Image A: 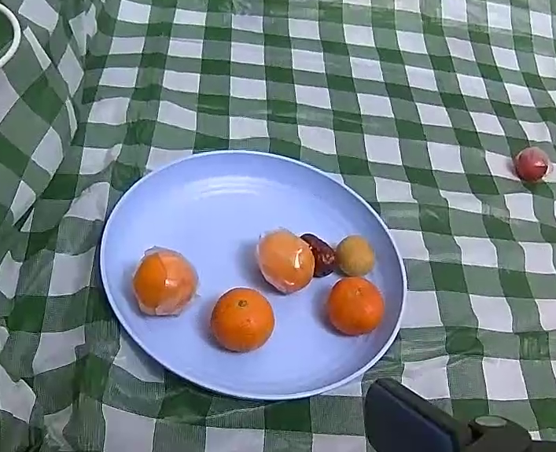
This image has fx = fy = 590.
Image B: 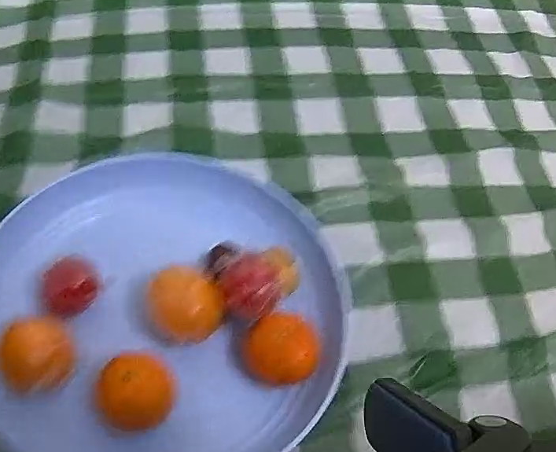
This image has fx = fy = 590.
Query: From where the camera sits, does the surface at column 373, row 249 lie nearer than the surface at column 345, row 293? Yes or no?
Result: No
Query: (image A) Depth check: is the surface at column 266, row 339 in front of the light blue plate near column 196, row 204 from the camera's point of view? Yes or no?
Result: Yes
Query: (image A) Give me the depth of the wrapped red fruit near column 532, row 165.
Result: 51.4 cm
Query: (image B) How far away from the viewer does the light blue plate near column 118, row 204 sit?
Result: 33.3 cm
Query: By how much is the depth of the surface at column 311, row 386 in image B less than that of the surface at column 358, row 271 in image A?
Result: 11.5 cm
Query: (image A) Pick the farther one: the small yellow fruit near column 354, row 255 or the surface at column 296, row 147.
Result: The surface at column 296, row 147
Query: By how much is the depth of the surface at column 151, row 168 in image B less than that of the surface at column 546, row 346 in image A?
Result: 5.5 cm
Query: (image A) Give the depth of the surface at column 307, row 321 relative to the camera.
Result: 37.1 cm
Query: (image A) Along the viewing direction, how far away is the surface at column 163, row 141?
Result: 45.8 cm
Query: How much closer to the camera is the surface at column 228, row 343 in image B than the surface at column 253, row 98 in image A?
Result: 22.8 cm
